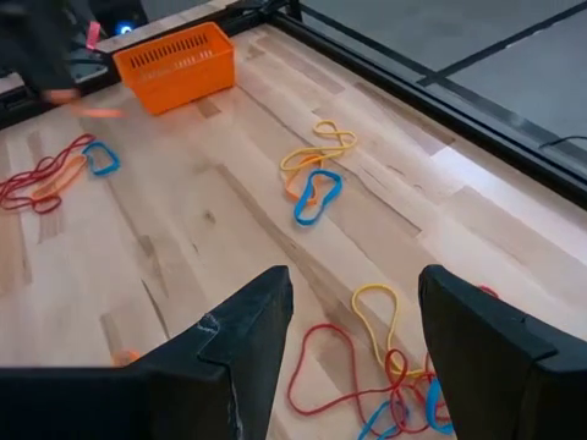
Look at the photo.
Work out how far the spot at pixel (113,170) is from the spot at pixel (487,347). Measure in cm. A rough figure will do. Spell it out. Answer: Fifty centimetres.
Work out how far the spot at pixel (437,175) is from the spot at pixel (31,314). Measure in cm. A rough figure will do. Spell it out. Answer: Forty centimetres.
Work out how far the spot at pixel (486,32) is from the spot at pixel (0,191). Measure in cm. A rough figure will do. Spell it out. Answer: Two hundred forty-five centimetres.
Which one is closer to the lens, the spot at pixel (486,32) or the spot at pixel (201,88), in this image? Answer: The spot at pixel (201,88).
Need to know if the spot at pixel (0,191) is further from the camera than the spot at pixel (487,347). Answer: Yep.
Report the depth value at the spot at pixel (437,175). Measure in cm. A rough figure will do. Spell it out. Answer: Forty centimetres.
